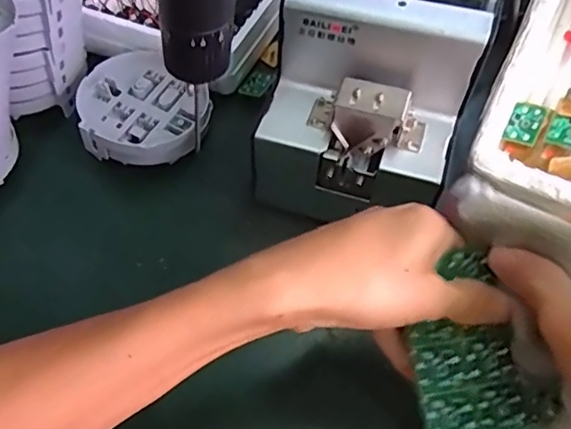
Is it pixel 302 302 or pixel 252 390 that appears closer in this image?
pixel 302 302

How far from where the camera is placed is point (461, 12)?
33.9 cm

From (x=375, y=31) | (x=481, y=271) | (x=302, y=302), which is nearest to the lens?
(x=302, y=302)

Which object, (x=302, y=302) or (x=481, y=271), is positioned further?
(x=481, y=271)

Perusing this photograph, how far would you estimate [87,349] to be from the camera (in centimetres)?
22.9

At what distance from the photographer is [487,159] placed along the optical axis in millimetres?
378

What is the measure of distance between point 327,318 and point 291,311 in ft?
0.068

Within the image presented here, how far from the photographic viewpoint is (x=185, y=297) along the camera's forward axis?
0.792 ft

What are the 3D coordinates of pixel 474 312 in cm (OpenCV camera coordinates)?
(9.4, 5.0, 29.5)

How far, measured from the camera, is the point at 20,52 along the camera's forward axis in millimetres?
395

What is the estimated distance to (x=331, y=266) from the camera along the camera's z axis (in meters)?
0.243

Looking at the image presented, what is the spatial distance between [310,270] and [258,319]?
0.030 metres

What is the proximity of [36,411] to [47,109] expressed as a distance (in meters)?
0.319

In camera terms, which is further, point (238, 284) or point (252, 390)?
point (252, 390)

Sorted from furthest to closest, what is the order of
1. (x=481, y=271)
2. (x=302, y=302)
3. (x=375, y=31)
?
(x=375, y=31), (x=481, y=271), (x=302, y=302)

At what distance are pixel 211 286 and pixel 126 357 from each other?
0.047m

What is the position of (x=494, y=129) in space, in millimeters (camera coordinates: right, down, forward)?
(135, -55, 385)

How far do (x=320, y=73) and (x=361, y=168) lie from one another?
0.303 feet

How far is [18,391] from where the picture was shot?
214 mm

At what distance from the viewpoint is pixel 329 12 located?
349 millimetres

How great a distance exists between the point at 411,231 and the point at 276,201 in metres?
0.157

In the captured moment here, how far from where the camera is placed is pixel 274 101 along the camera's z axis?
38.4 centimetres

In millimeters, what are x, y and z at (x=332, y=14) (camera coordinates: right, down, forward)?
(28, -123, 350)
